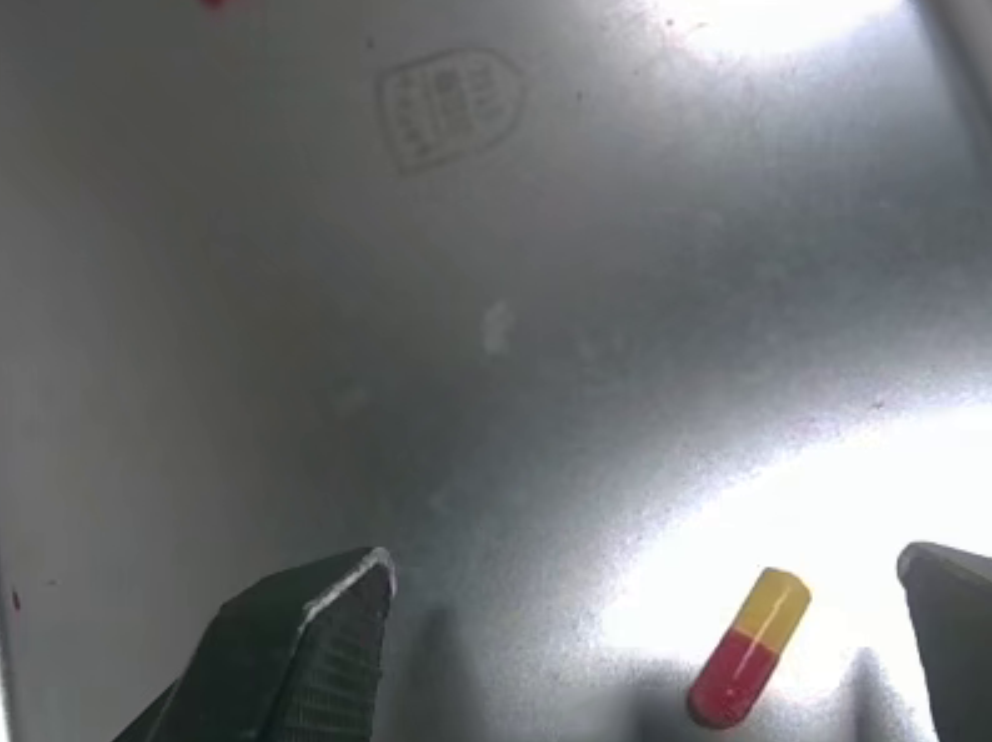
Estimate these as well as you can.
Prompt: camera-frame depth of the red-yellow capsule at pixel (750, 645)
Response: The camera is 0.118 metres from the red-yellow capsule at pixel (750, 645).

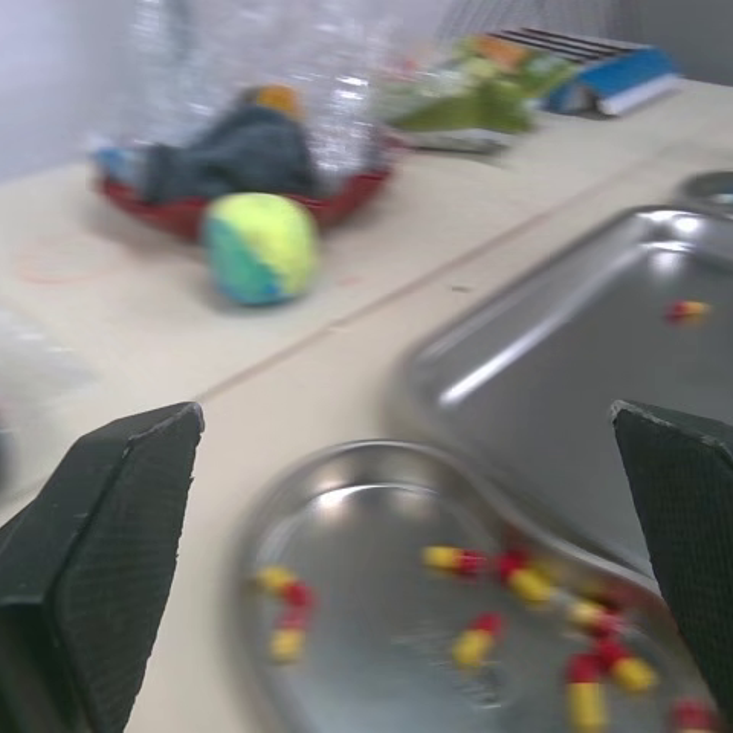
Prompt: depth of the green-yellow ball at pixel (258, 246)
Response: The camera is 0.345 metres from the green-yellow ball at pixel (258, 246).

